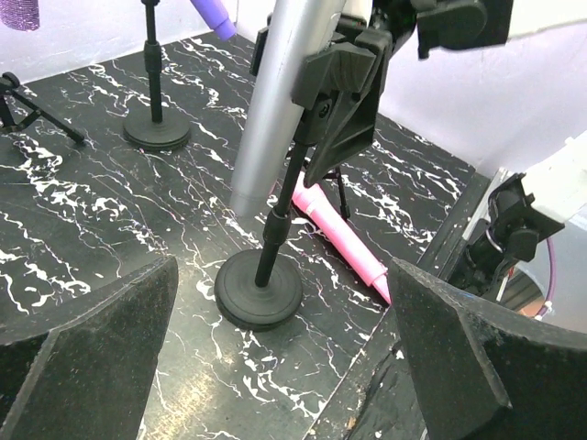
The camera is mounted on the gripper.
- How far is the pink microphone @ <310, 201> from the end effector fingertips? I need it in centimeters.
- 38.0 centimeters from the fingertips.
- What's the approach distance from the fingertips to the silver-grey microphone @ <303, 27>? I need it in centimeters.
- Estimated 10.7 centimeters.
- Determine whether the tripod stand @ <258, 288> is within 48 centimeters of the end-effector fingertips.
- yes
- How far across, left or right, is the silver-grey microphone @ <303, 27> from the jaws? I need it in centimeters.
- Best guess: 1.0 centimeters right.
